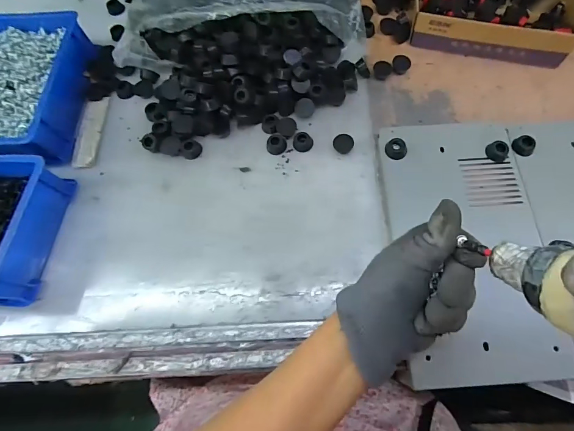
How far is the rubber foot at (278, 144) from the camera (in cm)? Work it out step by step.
Opposite edges: (276, 133), (276, 155)
Real size ≈ 2.7 cm
Size in pixels = 155 − 133 = 22 px
Focal length ≈ 360 px
Distance from the camera = focal length × real size / size in pixels = 360 × 2.7 / 22 = 44.2 cm
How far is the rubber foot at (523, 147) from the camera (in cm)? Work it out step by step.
Opposite edges: (511, 145), (536, 145)
Real size ≈ 3.0 cm
Size in pixels = 536 − 511 = 25 px
Distance from the camera = focal length × real size / size in pixels = 360 × 3.0 / 25 = 43.2 cm
